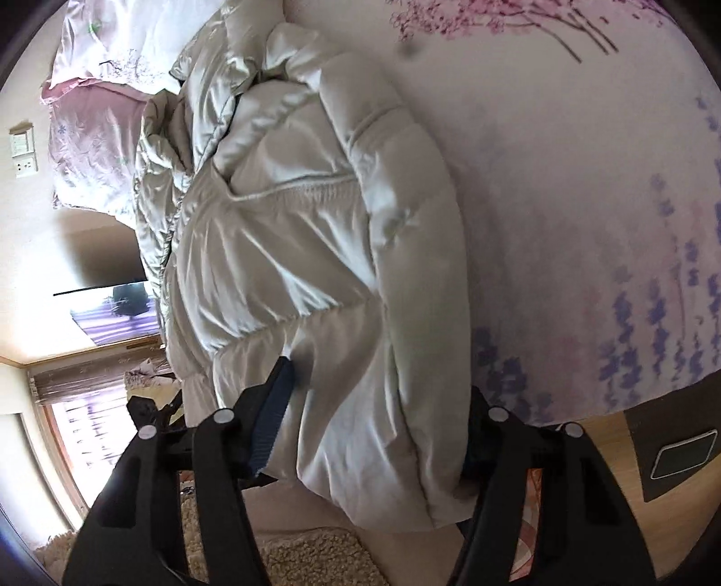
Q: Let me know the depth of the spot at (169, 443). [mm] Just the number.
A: 62
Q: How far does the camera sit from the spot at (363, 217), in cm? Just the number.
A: 9.1
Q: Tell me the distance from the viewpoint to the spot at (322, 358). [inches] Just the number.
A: 3.8
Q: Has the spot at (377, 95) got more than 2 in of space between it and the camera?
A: Yes
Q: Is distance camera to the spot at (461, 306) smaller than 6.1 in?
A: Yes
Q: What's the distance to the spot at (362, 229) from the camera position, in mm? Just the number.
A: 91
